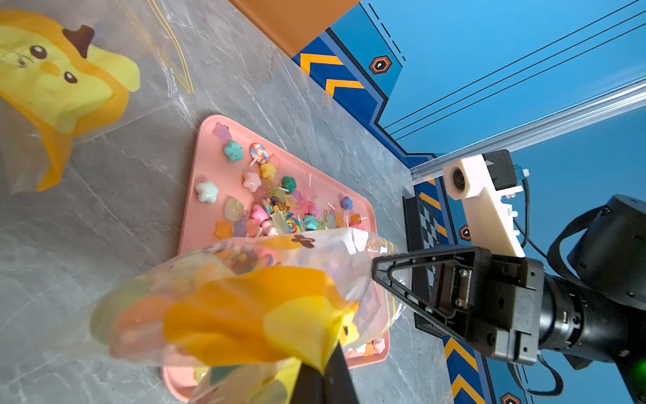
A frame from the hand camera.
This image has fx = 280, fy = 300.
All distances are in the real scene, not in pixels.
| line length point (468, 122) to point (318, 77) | 43.8 centimeters |
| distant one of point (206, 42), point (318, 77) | Point (318, 77) |
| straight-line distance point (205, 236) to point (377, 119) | 56.4 centimeters |
